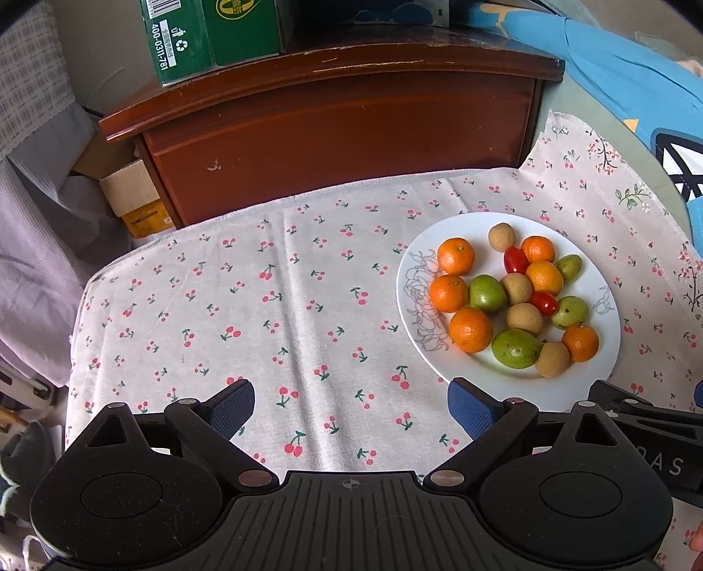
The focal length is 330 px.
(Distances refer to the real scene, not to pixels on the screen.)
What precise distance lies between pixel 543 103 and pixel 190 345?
1.566 feet

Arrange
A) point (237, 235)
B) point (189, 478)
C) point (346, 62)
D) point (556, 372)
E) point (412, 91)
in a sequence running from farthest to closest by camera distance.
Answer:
point (237, 235) > point (412, 91) > point (346, 62) > point (556, 372) > point (189, 478)

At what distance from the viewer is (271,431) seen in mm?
207

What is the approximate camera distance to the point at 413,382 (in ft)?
0.730

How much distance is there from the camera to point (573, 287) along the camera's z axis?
0.824 ft

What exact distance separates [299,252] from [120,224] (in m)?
0.373

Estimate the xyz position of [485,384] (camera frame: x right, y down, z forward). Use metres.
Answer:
(0.090, 0.055, 0.205)

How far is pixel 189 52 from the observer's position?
0.187 meters

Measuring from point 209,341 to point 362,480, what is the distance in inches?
8.97

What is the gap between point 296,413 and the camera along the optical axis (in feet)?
0.705

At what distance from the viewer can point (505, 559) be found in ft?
0.118

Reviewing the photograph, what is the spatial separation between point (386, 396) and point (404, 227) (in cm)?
17.1

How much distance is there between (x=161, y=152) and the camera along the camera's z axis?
0.845 feet

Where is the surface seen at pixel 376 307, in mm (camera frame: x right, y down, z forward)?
(19, 3, 263)

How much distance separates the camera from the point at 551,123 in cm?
29.0

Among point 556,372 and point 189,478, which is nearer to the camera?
point 189,478

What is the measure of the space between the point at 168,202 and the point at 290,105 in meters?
0.170

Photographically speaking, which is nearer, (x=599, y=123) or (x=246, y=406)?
(x=246, y=406)

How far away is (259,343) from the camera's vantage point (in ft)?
0.819

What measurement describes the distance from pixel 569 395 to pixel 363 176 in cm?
29.8

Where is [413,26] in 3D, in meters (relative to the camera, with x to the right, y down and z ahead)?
(0.088, -0.402, 0.342)

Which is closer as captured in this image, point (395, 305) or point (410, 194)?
point (395, 305)

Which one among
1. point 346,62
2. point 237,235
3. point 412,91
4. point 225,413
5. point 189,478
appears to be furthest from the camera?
point 237,235
